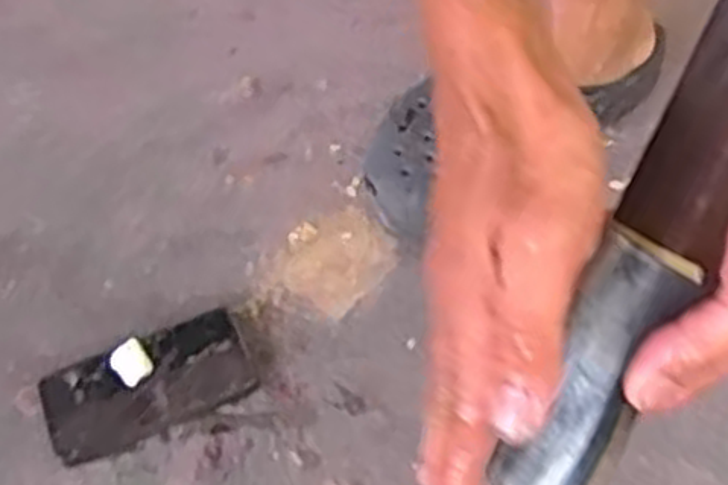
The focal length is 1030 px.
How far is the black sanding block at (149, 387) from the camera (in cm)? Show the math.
Endpoints: (48, 431), (245, 342)
Physical size ≈ 13.7 cm
Apparent size = √((245 − 48)² + (431 − 342)²) = 216 px
Depth = focal length × physical size / apparent size = 1030 × 13.7 / 216 = 65.3 cm
